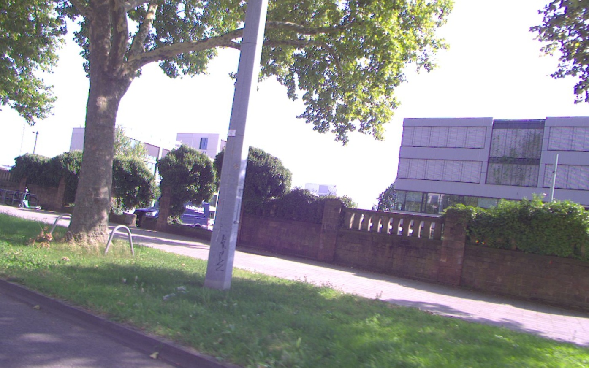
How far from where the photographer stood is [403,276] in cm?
1469

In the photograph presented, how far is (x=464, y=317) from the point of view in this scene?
27.7 feet

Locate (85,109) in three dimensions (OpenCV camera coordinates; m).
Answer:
(-5.04, -1.73, 10.19)

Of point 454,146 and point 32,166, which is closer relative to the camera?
point 32,166

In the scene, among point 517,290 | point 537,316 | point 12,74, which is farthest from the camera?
point 12,74

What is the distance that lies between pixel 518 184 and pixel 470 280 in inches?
1413

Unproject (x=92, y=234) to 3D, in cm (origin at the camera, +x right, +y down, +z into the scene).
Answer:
(-476, 114, 973)

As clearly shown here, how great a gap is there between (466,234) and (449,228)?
577mm

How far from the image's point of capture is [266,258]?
14653 mm

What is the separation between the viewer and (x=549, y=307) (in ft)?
39.6

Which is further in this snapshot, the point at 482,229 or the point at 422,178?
the point at 422,178

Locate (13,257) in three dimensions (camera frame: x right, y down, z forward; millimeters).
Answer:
(-5194, 1305, 7599)

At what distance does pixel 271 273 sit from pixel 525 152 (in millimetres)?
42227

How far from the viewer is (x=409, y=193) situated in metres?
50.0

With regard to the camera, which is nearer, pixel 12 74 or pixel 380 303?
pixel 380 303

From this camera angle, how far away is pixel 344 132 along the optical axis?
17.6 meters

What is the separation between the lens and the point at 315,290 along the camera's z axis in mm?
8464

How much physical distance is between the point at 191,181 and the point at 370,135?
9608 millimetres

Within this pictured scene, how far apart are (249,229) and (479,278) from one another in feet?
31.4

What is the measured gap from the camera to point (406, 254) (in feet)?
48.9

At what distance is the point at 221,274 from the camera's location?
756 centimetres

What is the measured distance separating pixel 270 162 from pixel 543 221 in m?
10.7

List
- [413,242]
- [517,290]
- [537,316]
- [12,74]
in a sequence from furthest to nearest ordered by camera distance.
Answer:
[12,74] > [413,242] > [517,290] > [537,316]
